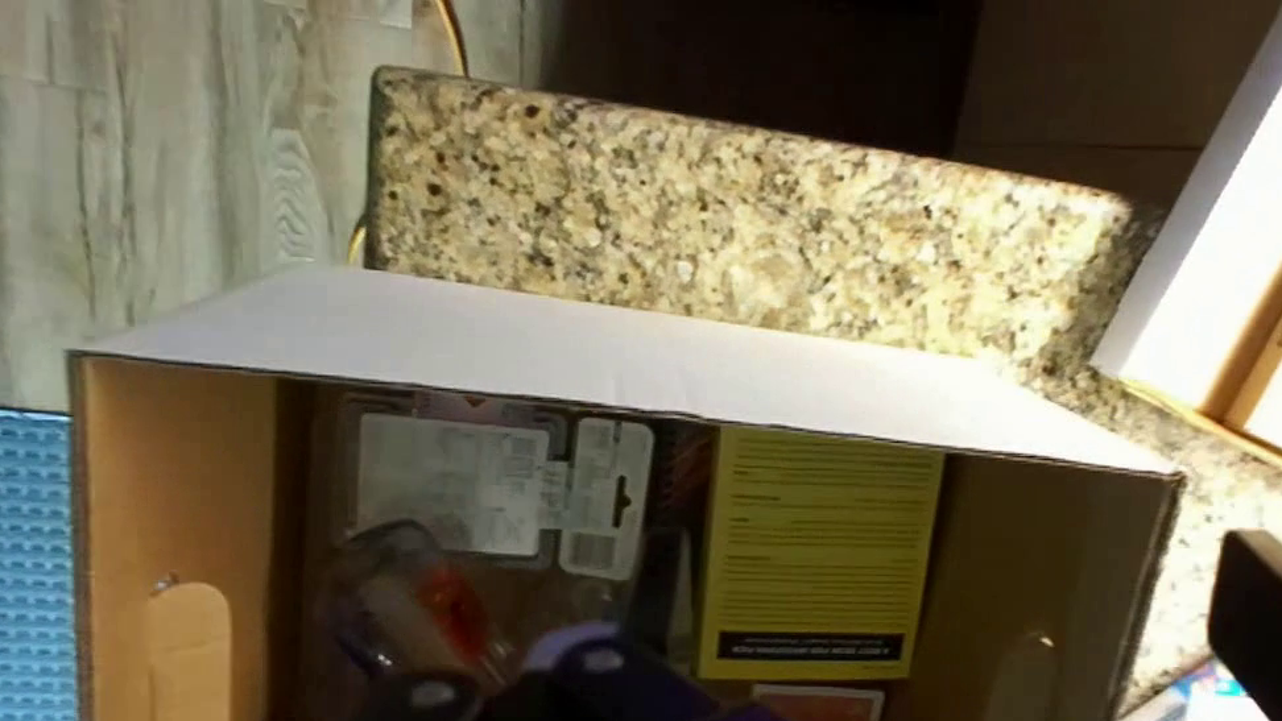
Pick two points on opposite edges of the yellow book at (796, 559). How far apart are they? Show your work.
Actual size ≈ 13.5 cm
Opposite edges: (706, 550), (925, 574)
Size in pixels = √((925 - 706)² + (574 - 550)²) = 220 px
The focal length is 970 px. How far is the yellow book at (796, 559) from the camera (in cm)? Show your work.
Depth = focal length · actual size / size in pixels = 970 · 13.5 / 220 = 59.5 cm
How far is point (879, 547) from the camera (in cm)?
57.8
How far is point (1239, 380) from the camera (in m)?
0.662
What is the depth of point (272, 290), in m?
0.424
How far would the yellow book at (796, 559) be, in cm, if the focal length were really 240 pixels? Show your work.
Depth = focal length · actual size / size in pixels = 240 · 13.5 / 220 = 14.7 cm
